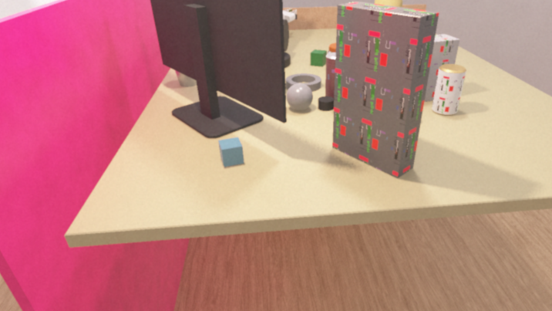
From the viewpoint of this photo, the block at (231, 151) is seventy-eight centimetres away.
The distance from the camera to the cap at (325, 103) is one hundred one centimetres.
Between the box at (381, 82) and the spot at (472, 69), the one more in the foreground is the box at (381, 82).
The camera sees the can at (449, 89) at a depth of ninety-three centimetres.
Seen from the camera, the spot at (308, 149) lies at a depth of eighty-four centimetres.
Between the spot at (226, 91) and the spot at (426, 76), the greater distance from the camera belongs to the spot at (226, 91).
